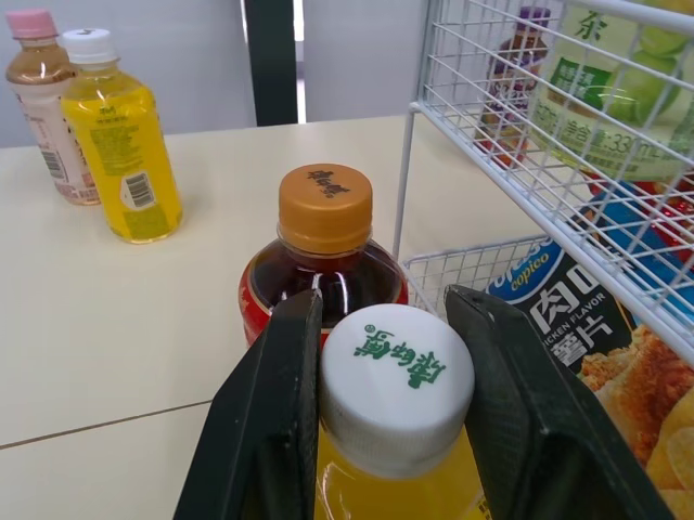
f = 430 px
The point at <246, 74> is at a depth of 68.2 cm.
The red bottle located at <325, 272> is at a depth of 13.8 cm.
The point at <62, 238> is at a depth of 35.3 cm.
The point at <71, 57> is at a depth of 27.8 cm.
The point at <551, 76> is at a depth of 14.4 cm.
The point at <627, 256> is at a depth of 11.1 cm.
